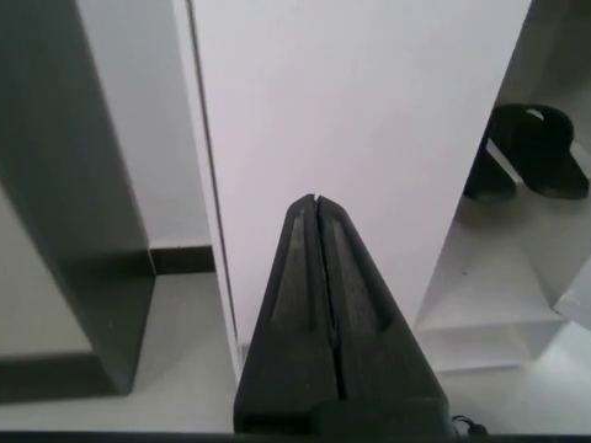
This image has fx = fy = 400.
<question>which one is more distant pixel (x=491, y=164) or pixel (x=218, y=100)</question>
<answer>Pixel (x=491, y=164), I'd say.</answer>
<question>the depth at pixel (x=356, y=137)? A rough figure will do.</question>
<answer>13 in or so.</answer>
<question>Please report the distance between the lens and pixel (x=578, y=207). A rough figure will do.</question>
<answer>Estimated at 21 in.</answer>
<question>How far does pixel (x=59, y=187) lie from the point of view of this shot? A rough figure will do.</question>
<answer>About 17 in.</answer>
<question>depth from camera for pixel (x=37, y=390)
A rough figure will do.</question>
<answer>It's 22 in away.</answer>
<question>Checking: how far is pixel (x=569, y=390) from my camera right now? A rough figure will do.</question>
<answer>Roughly 25 in.</answer>
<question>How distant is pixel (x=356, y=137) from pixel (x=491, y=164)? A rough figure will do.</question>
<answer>Looks like 9 in.</answer>
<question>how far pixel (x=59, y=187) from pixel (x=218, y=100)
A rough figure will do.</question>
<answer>They're about 9 in apart.</answer>
